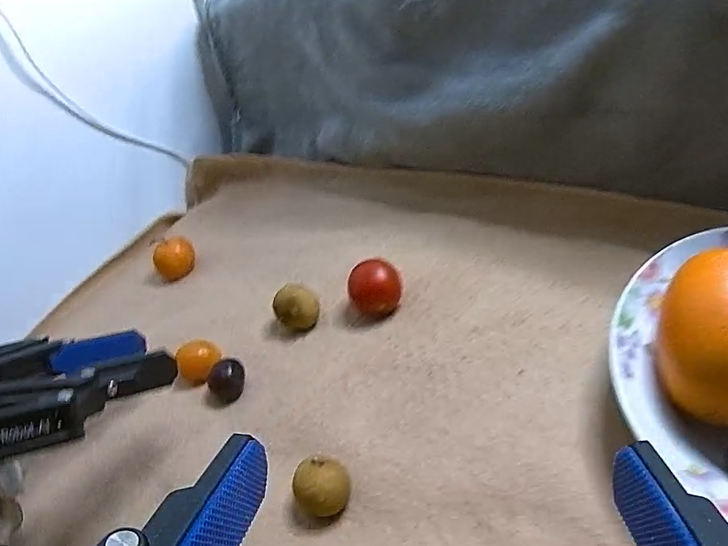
Should a rope on the grey blanket-covered backrest near <614, 46> be pulled rightwards to centre it in the frame? Answer: no
Of the red tomato near <373, 282> or the grey blanket-covered backrest near <614, 46>, which one would someone be wrong to call the one on the right in this photo? Answer: the red tomato
